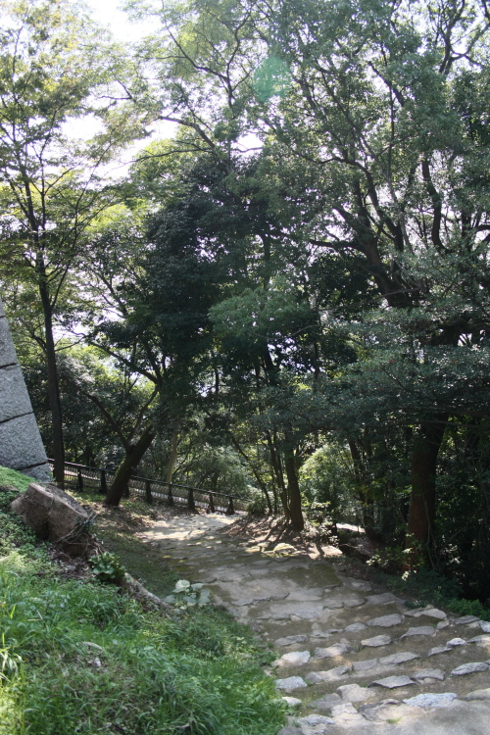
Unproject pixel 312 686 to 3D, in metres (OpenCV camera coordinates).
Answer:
(0.57, 2.70, 4.43)

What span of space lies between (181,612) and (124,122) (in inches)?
359

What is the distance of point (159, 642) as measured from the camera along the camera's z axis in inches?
149

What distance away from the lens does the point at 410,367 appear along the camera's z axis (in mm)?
5781

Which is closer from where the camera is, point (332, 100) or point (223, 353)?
point (332, 100)

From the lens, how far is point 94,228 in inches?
449

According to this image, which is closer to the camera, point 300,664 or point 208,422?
point 300,664

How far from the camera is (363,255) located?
32.5 feet

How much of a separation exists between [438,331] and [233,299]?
309 centimetres

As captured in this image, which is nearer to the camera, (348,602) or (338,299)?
(348,602)

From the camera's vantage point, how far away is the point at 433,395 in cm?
593

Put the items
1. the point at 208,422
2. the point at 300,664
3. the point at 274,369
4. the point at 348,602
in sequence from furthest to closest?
1. the point at 208,422
2. the point at 274,369
3. the point at 348,602
4. the point at 300,664

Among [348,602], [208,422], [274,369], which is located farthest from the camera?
[208,422]

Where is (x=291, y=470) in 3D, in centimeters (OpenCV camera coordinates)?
(95, 210, 1065)

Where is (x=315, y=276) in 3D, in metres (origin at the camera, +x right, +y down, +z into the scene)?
(1.25, -1.62, 9.37)

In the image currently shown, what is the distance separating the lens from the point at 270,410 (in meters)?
7.96

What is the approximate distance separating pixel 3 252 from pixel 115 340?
112 inches

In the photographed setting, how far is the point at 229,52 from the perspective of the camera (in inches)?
426

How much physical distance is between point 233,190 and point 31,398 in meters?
10.3

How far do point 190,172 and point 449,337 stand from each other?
6.80 meters

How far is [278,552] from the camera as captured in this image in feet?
30.9

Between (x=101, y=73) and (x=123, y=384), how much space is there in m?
8.88

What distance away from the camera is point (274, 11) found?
846 centimetres
